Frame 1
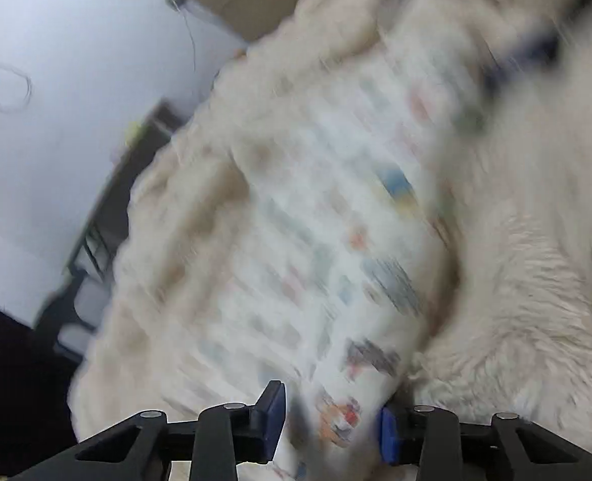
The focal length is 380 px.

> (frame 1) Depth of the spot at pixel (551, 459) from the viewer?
The camera is 0.06 metres from the spot at pixel (551, 459).
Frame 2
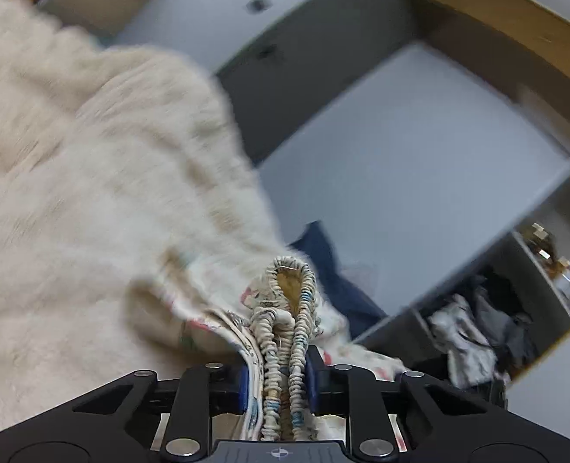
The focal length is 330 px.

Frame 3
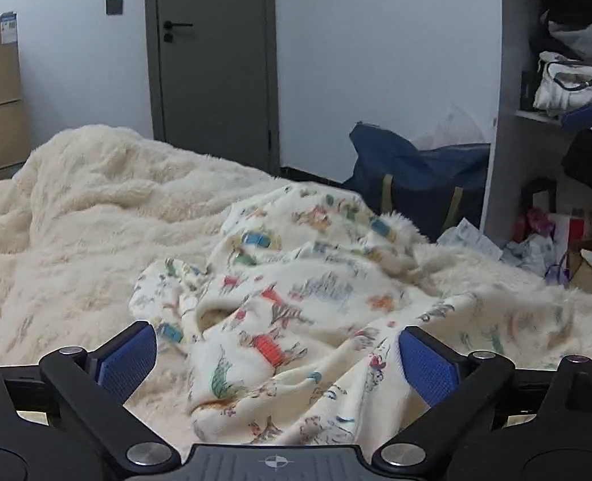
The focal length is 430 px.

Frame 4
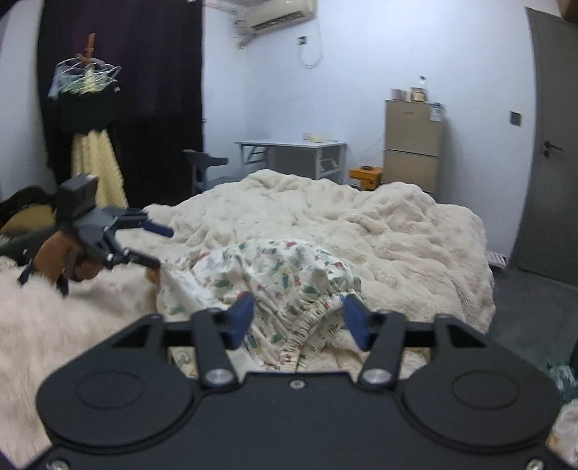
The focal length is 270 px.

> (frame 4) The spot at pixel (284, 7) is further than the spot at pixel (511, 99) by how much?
Approximately 0.67 metres.
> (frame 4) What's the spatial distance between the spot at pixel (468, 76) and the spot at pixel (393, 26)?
Straight line: 0.79 metres.
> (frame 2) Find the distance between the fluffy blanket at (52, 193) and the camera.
About 0.26 metres.
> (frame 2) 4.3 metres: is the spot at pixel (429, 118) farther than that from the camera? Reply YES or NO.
NO
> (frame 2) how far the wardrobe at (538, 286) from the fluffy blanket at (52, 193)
Somewhere around 1.65 metres.
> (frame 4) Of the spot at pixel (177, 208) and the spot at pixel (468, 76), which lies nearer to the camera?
The spot at pixel (177, 208), I think.
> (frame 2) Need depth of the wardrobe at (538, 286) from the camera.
Estimated at 1.14 metres.
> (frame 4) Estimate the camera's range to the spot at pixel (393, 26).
About 1.70 metres.
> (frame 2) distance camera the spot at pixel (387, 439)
About 0.06 metres.
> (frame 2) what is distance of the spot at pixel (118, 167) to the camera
I'd estimate 0.35 metres.
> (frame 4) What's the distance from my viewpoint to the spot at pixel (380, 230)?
About 0.69 metres from the camera.
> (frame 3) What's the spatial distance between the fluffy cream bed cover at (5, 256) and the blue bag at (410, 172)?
Straight line: 1.35 metres.
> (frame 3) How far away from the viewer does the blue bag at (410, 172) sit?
That's 1.55 metres.
